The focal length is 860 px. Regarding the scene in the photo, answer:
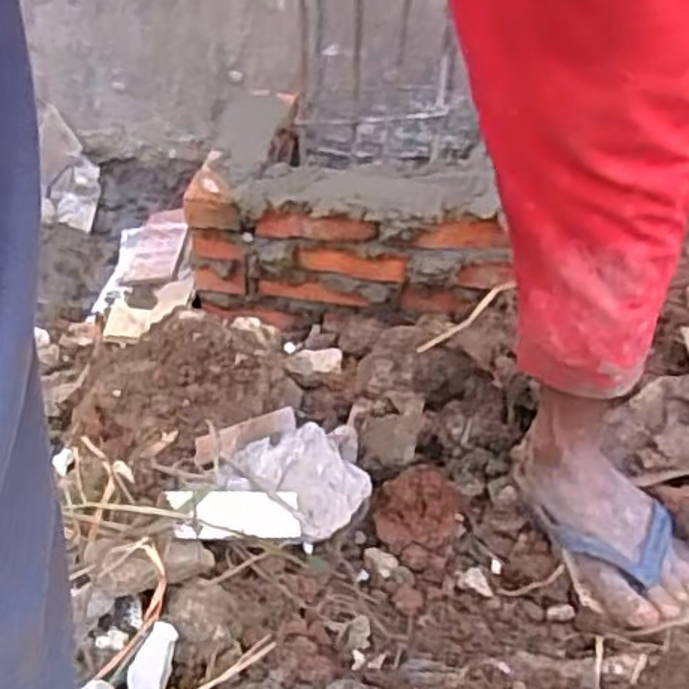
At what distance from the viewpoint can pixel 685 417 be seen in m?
0.883

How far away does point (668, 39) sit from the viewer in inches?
20.96

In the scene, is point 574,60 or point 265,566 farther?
point 265,566

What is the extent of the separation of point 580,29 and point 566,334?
0.260 m

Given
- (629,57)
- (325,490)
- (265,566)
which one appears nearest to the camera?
(629,57)

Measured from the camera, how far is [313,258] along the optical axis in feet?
3.788

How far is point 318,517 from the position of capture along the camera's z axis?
0.771 meters

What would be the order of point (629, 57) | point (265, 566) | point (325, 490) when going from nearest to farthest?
point (629, 57), point (265, 566), point (325, 490)

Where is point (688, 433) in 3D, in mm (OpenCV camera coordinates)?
(322, 92, 872)

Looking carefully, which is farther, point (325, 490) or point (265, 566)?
point (325, 490)

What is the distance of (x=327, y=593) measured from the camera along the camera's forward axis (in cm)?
73.1

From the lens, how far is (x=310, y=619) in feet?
2.275

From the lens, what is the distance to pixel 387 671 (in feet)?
2.177

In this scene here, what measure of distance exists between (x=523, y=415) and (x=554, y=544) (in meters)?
0.170

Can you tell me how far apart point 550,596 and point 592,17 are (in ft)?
1.610

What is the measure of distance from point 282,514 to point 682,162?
0.401 meters

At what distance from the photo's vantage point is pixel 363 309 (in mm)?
1218

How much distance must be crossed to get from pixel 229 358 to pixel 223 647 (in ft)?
1.371

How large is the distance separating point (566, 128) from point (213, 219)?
62.9 cm

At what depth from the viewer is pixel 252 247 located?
1.155 metres

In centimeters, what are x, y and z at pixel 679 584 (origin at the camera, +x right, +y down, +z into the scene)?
(29.4, 21.9, 79.4)

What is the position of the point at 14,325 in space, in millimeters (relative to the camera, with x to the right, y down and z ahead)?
(-99, -5, 248)

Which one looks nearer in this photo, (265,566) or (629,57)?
(629,57)
